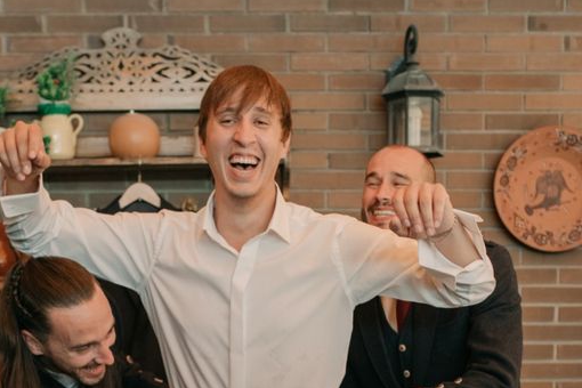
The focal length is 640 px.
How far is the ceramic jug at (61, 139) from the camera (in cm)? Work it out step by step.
Edge pixels: (61, 114), (61, 159)
Physical size ~ 15.5 cm
Size in pixels = 159 - 114 = 45 px
Distance from the camera = focal length * physical size / size in pixels = 640 * 15.5 / 45 = 220.4 cm
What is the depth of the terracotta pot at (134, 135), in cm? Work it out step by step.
Edge pixels: (108, 137), (160, 137)
Physical size ~ 17.7 cm
Size in pixels = 160 - 108 = 52 px
Distance from the camera = focal length * physical size / size in pixels = 640 * 17.7 / 52 = 217.8 cm
